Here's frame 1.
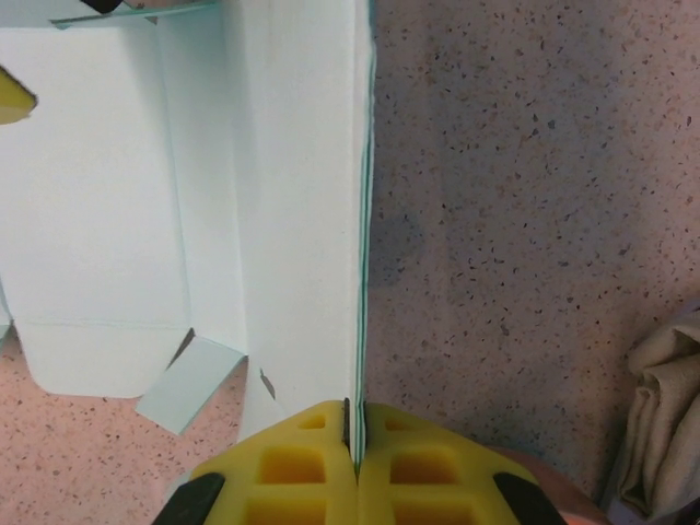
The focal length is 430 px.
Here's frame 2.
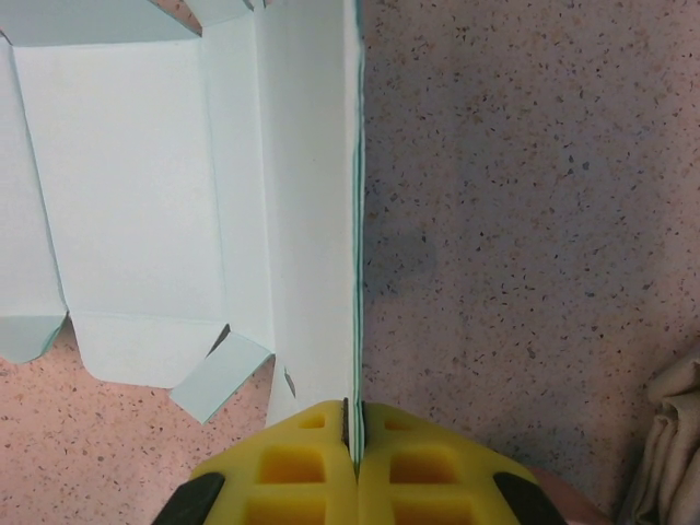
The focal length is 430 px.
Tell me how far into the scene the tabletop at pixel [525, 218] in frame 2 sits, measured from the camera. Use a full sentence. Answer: In camera coordinates, the tabletop at pixel [525, 218] in frame 2 has a depth of 0.236 m.
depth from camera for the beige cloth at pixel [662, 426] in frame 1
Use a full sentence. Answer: Relative to the camera, the beige cloth at pixel [662, 426] in frame 1 sits at a depth of 0.204 m.
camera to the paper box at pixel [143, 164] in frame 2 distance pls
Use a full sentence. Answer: The photo places the paper box at pixel [143, 164] in frame 2 at a depth of 0.213 m.
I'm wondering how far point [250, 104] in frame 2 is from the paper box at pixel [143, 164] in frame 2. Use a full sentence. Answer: The direct distance between the paper box at pixel [143, 164] in frame 2 and point [250, 104] in frame 2 works out to 0.064 m.
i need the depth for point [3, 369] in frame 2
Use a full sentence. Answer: Looking through the camera, point [3, 369] in frame 2 is about 0.253 m away.
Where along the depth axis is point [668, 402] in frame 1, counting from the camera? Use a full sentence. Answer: The distance from the camera to point [668, 402] in frame 1 is 0.200 m.
